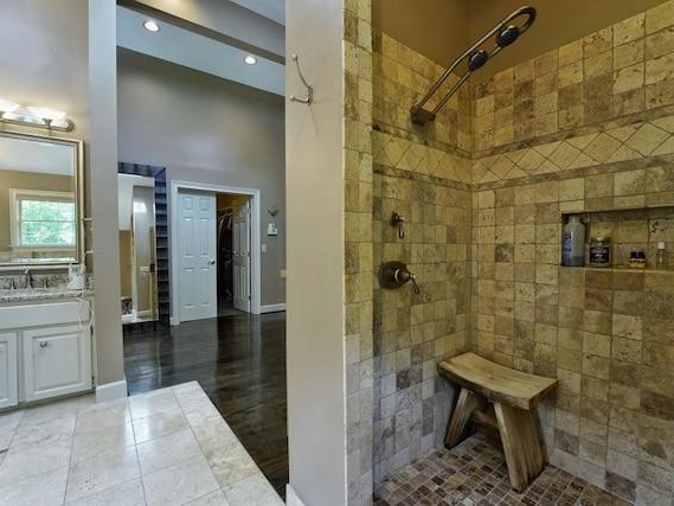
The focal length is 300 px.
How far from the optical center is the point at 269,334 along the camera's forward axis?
150 inches

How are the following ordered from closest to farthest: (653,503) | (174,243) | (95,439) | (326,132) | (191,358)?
(326,132), (653,503), (95,439), (191,358), (174,243)

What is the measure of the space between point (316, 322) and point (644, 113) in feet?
5.27

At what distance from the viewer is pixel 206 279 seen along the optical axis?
14.8 ft

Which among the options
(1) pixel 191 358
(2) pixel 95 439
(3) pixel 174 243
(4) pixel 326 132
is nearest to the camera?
(4) pixel 326 132

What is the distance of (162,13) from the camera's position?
239 centimetres

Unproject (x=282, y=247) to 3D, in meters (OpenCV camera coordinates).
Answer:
(-0.96, -0.10, 5.15)

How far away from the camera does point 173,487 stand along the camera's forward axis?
4.56 ft

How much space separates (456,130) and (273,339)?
9.72 ft

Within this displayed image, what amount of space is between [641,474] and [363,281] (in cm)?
146

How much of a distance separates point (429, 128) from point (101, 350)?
2.63 metres

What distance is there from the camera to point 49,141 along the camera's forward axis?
2298 millimetres

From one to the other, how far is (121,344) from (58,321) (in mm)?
449

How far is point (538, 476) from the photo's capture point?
1499mm

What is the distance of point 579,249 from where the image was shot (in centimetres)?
151

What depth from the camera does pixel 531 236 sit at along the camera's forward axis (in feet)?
5.39

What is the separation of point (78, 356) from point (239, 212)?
3335 mm

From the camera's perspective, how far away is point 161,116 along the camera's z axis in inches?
156

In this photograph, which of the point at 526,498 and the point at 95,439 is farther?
the point at 95,439

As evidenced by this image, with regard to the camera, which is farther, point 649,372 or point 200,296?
point 200,296

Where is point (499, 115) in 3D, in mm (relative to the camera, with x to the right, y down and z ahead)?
(912, -778, 1742)

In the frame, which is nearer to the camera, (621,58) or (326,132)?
(326,132)

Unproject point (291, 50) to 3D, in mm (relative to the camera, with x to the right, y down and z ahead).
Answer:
(-197, -869, 1276)
